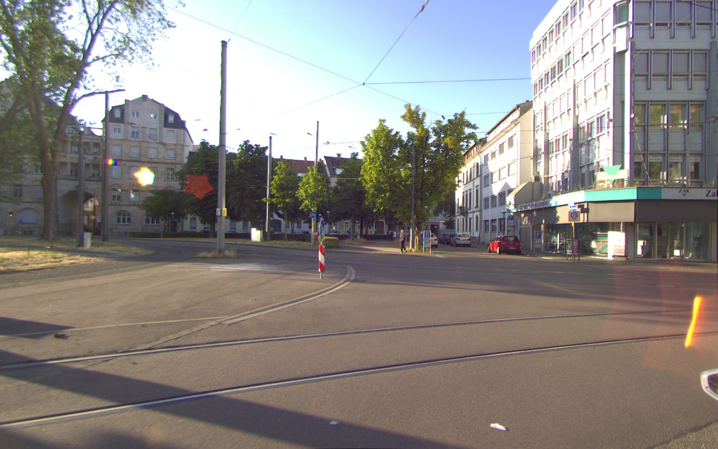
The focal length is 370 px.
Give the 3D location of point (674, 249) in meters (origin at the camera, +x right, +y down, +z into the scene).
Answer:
(19.19, 1.31, 22.61)

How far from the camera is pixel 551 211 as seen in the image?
25.7 m

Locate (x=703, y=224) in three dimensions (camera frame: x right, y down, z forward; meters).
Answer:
(20.34, -0.15, 21.91)

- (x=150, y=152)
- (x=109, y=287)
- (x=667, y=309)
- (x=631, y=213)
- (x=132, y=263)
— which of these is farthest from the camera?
(x=150, y=152)

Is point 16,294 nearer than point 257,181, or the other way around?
point 16,294

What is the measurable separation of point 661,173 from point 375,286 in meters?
22.6

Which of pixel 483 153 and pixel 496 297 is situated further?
pixel 483 153

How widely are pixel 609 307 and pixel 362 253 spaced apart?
1683 cm

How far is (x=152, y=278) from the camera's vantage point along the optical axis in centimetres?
980

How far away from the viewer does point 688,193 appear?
1957 centimetres

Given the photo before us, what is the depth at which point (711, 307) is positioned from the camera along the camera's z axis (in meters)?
7.50

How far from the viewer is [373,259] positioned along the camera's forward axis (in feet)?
61.1

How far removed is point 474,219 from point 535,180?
72.5 feet

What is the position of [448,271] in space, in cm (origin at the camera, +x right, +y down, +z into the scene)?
(314, 153, 1333)

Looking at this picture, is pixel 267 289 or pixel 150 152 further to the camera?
pixel 150 152

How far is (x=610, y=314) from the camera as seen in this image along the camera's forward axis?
21.8ft

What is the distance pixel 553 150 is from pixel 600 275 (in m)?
21.4

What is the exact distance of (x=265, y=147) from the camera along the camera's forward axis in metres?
44.9

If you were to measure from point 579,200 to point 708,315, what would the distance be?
17.3 m

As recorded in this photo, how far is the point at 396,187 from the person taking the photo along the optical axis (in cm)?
2983

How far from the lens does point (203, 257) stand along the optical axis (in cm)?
1788

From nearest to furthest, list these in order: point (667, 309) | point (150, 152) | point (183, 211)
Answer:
1. point (667, 309)
2. point (183, 211)
3. point (150, 152)

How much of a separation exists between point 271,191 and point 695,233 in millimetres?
37711
